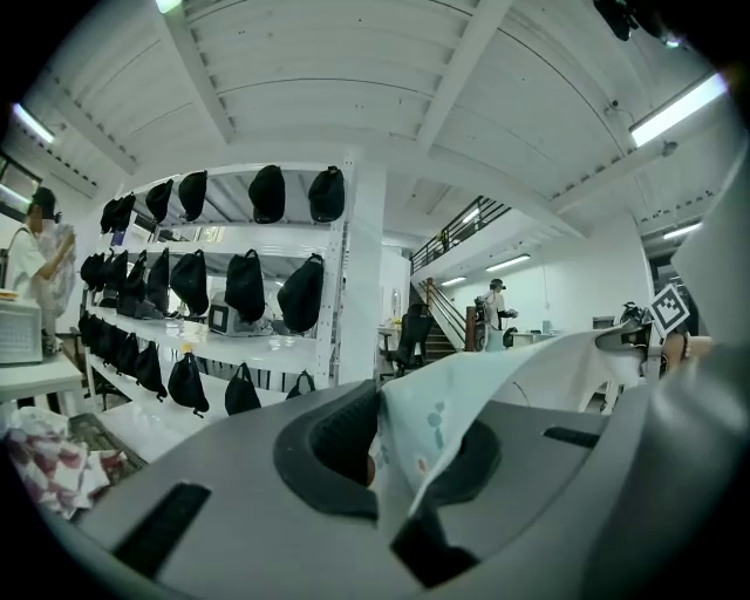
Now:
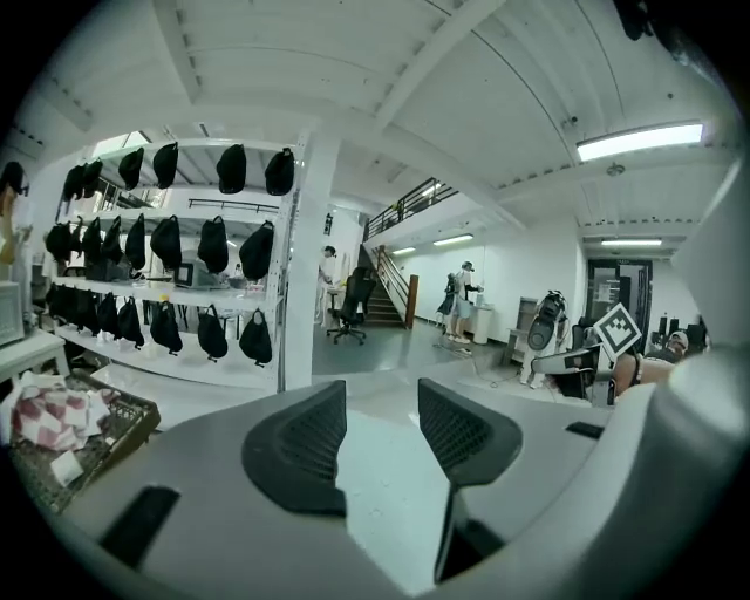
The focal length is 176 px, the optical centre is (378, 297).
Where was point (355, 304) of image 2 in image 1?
[412, 344]
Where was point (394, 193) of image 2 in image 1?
[435, 225]
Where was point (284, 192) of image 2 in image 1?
[333, 218]
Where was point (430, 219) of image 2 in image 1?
[480, 245]
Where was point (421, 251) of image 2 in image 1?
[472, 279]
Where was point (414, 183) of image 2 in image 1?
[455, 211]
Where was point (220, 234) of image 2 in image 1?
[254, 272]
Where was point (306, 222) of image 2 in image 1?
[358, 258]
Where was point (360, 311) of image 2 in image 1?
[418, 352]
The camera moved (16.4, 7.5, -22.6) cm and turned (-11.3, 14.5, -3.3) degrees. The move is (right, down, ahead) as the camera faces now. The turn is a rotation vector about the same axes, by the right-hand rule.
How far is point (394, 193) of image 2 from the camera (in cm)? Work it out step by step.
Match in image 1: (435, 225)
Lens distortion: too large to triangulate
Depth by eye ≈ 564.3 cm
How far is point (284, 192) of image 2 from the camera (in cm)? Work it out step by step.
Match in image 1: (333, 218)
Lens distortion: too large to triangulate
Depth by eye ≈ 73.1 cm
